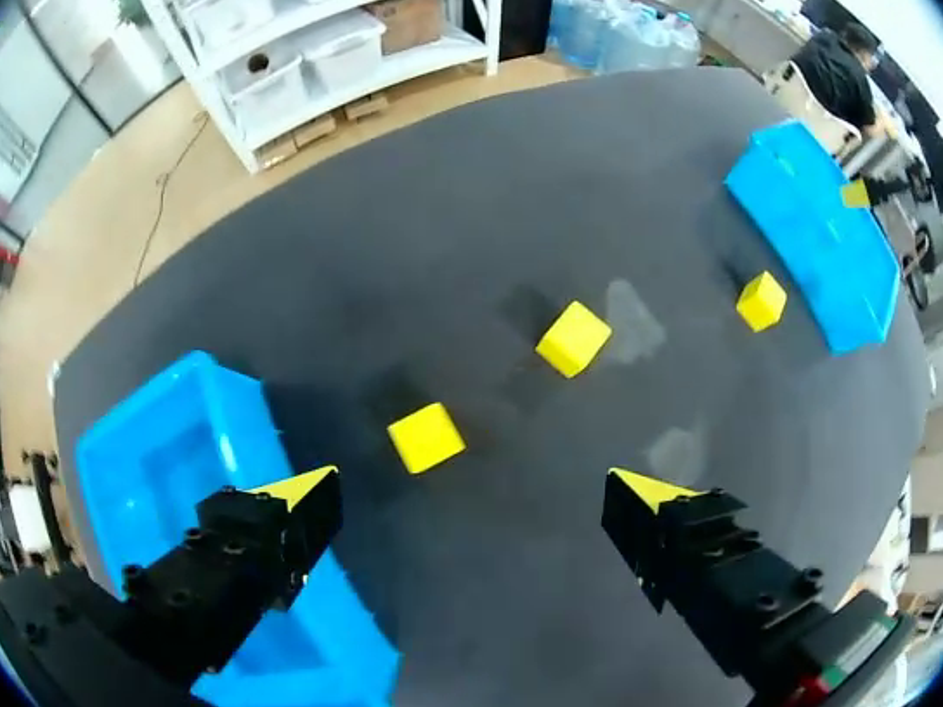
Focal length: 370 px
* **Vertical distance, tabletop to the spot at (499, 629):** 0.0 cm
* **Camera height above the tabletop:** 22.8 cm
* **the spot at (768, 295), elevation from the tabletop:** 3.2 cm
